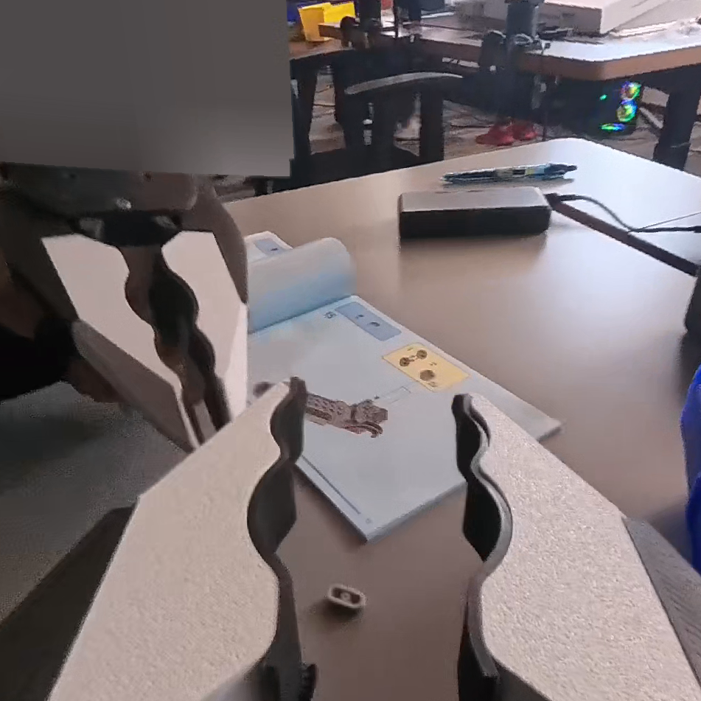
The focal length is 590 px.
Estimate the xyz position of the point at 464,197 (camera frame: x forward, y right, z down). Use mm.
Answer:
(551, 103, -128)

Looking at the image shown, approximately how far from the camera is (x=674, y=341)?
36.5 cm

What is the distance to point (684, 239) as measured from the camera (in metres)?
0.50

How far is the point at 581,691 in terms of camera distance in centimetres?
6.1

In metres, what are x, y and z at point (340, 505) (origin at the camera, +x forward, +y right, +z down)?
(0.265, -0.003, 0.073)

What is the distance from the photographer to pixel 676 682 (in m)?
0.06

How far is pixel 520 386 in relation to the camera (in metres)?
0.34

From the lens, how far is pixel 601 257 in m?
0.48

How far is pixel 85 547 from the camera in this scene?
85 millimetres

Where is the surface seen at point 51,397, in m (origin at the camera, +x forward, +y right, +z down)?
(0.370, -0.179, 0.033)

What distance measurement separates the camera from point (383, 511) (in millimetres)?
260

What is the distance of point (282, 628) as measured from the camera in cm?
7.0
